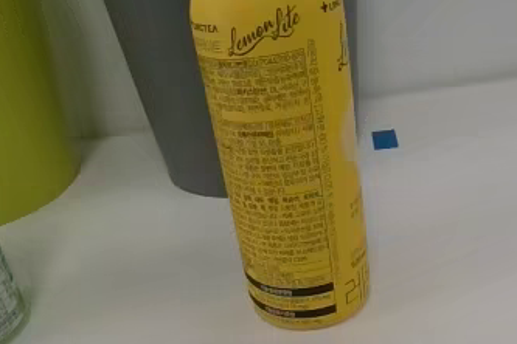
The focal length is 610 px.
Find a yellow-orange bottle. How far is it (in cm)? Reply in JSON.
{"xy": [269, 30], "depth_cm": 22.8}
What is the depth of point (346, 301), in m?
0.298
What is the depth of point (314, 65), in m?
0.238
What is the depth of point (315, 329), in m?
0.303
